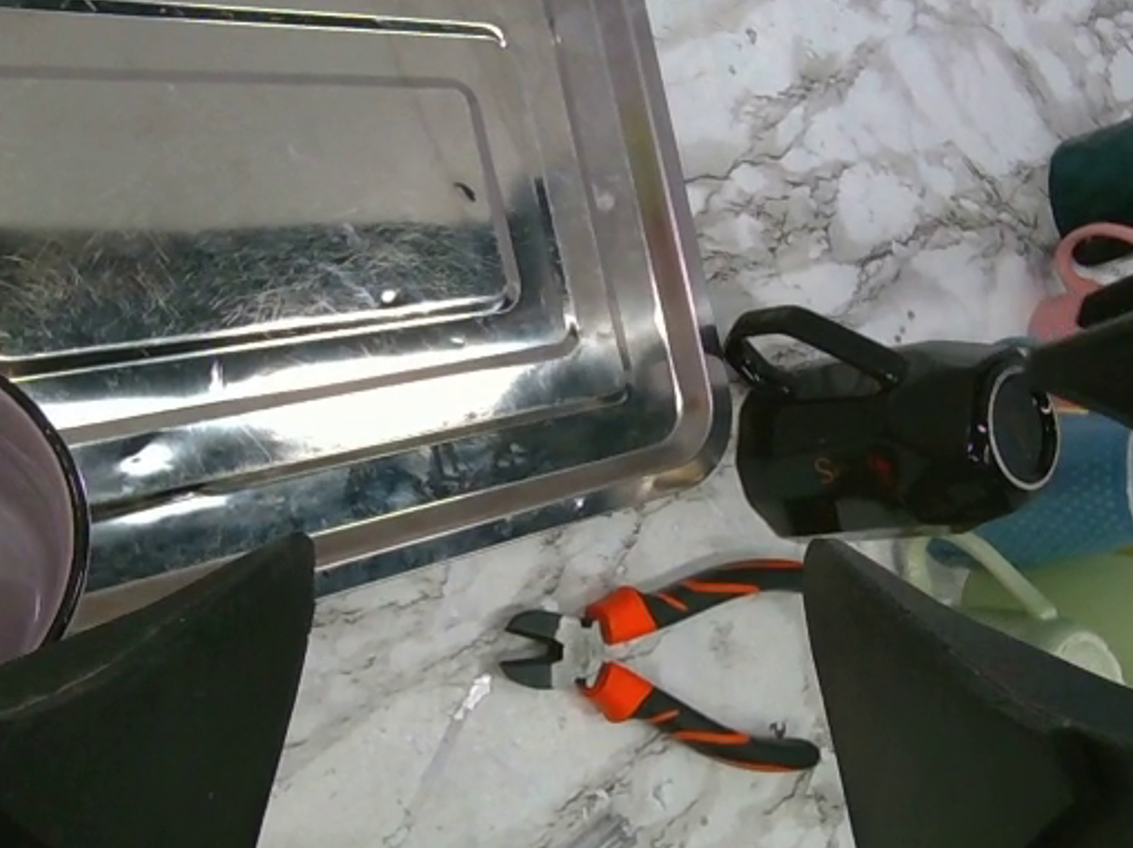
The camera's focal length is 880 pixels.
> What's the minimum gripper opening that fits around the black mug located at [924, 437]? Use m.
0.073 metres
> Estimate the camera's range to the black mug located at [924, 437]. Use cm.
32.2 centimetres
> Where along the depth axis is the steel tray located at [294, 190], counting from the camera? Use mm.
292 millimetres
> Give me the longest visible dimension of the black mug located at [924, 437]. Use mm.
124 millimetres
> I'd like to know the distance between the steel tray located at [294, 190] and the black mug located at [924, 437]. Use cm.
23.9 centimetres
